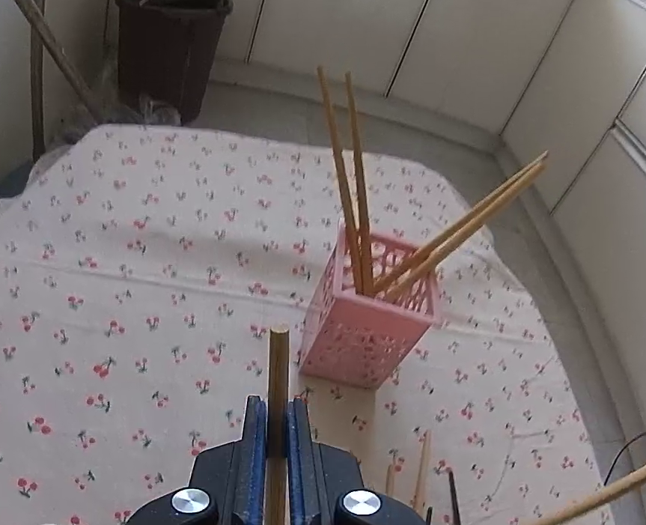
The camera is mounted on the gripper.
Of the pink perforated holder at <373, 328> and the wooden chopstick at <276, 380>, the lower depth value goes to the wooden chopstick.
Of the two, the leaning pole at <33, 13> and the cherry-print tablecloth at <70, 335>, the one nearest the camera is the cherry-print tablecloth.
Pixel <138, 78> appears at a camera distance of eighty-nine centimetres.
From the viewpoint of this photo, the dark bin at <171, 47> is eighty-four centimetres away.
